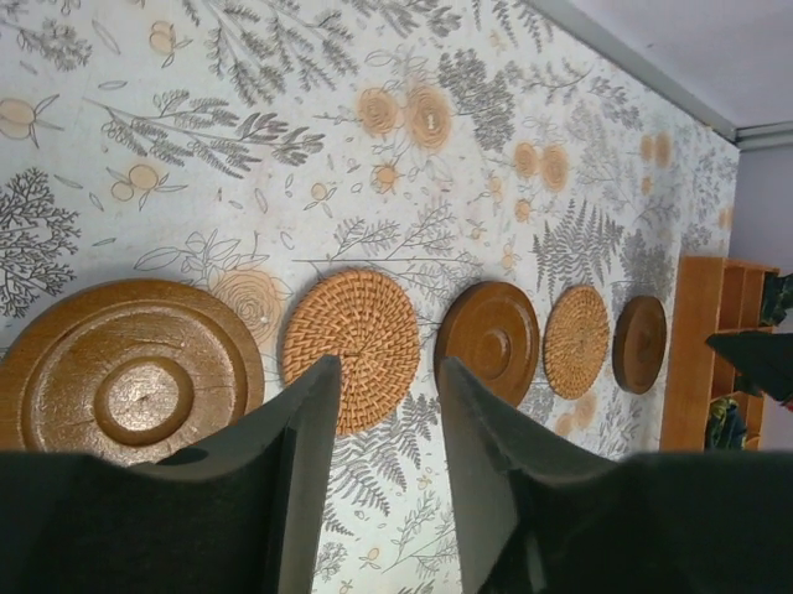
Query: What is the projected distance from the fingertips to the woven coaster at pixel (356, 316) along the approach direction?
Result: About 94 mm
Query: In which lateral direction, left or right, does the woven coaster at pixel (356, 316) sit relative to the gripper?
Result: Left
